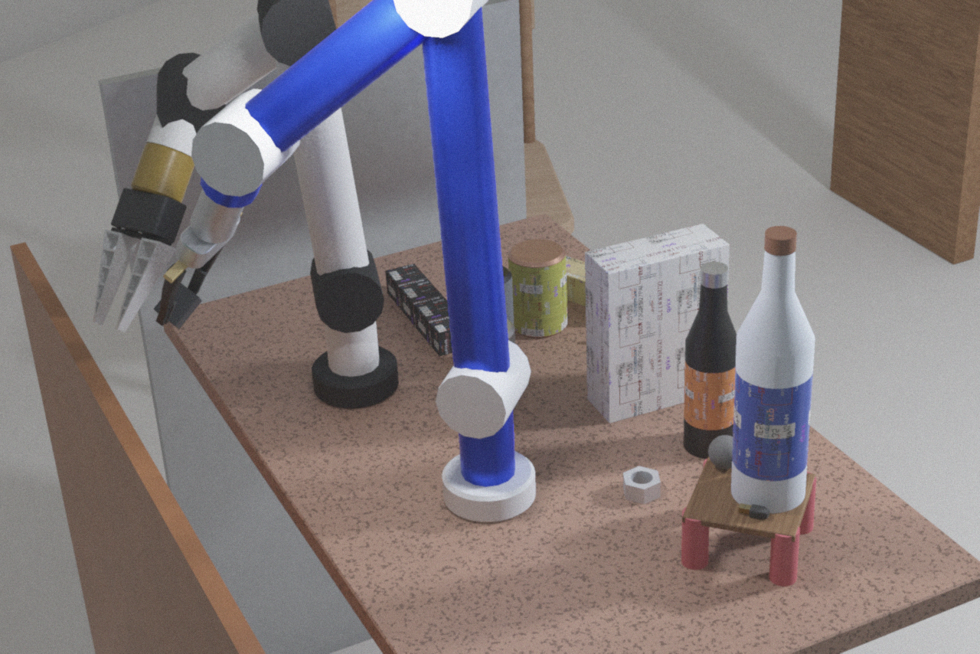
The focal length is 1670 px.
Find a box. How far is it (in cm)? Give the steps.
Location: (644, 318)
Endpoints: (656, 235), (659, 409)
Size in the image = √((659 − 656)² + (409 − 235)²) = 174 px
Real size ≈ 21.1 cm
Distance = focal length × real size / size in the image = 1670 × 21.1 / 174 = 202.5 cm
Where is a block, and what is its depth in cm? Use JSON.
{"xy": [182, 305], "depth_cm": 185.3}
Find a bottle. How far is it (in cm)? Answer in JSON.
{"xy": [710, 365], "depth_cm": 183.9}
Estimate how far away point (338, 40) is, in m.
1.575
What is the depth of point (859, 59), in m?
3.949
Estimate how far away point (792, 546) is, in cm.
167.6
